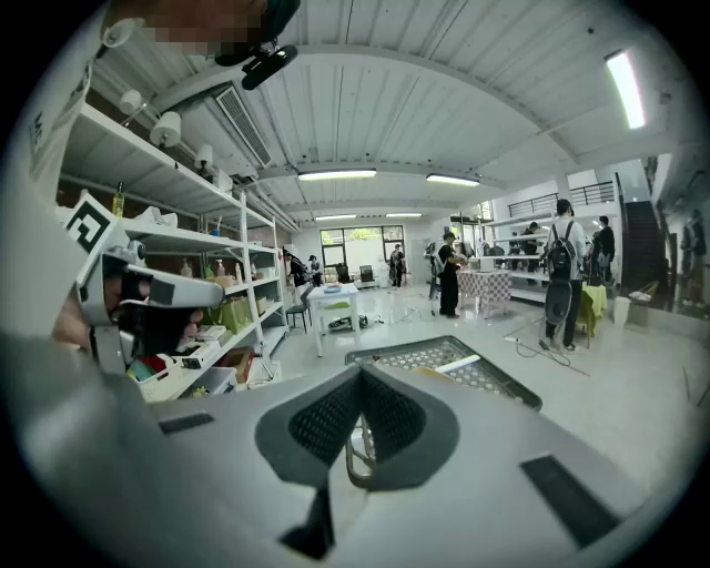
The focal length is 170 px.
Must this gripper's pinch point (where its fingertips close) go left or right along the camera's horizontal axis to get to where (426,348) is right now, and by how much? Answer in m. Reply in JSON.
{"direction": "right", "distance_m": 0.353}

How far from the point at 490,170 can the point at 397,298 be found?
389.3 centimetres

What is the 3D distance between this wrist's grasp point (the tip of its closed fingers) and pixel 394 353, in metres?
0.78

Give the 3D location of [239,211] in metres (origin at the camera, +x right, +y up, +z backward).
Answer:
(-1.401, 0.827, -1.609)

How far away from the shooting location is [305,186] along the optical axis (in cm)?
333.6

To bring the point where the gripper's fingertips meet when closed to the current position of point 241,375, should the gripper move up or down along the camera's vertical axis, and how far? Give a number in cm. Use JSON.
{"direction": "down", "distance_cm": 77.8}

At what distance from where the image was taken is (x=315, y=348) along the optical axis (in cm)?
219.6

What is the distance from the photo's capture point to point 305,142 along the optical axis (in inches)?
75.84

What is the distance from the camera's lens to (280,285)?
102.34 inches

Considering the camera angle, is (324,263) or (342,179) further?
(324,263)

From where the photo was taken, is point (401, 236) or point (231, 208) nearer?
point (231, 208)

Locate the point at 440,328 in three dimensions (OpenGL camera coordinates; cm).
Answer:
(126.7, -72.6, -242.2)

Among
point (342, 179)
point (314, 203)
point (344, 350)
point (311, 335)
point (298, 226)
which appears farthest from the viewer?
point (298, 226)

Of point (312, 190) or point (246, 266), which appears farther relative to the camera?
point (312, 190)

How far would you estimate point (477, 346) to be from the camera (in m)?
1.75

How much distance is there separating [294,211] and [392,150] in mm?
3076

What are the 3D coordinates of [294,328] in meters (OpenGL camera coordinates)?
(-1.216, -0.864, -2.936)

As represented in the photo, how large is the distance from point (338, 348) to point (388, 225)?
461.7 cm

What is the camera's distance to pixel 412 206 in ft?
15.64

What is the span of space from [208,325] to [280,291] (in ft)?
4.88

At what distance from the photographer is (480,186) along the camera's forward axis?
3414 mm

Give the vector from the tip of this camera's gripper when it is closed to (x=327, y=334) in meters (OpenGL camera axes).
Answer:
(-0.517, -0.795, -2.529)

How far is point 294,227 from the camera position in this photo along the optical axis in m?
4.93

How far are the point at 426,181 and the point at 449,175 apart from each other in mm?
1018

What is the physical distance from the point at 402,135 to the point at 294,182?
2.28 metres

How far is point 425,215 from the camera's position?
549.3cm

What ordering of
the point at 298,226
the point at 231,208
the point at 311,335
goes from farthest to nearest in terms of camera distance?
the point at 298,226 > the point at 311,335 > the point at 231,208
